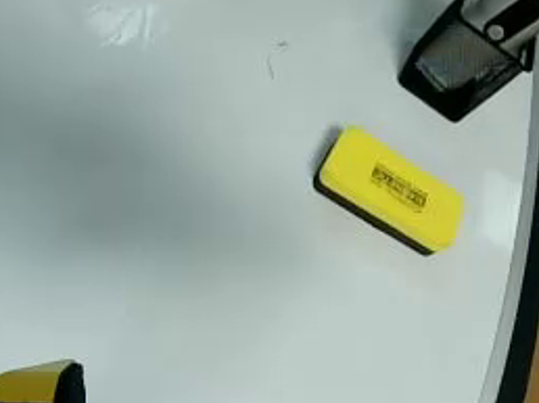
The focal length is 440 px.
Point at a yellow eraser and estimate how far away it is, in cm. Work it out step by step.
Location: (366, 176)
Edges: (328, 152), (457, 234)
Size in the image = √((457 − 328)² + (234 − 152)²) = 153 px
Real size ≈ 11.3 cm
Depth = focal length × real size / size in the image = 440 × 11.3 / 153 = 32.5 cm
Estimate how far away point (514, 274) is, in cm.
35.7
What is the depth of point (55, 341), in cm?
21.1
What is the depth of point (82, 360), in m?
0.214
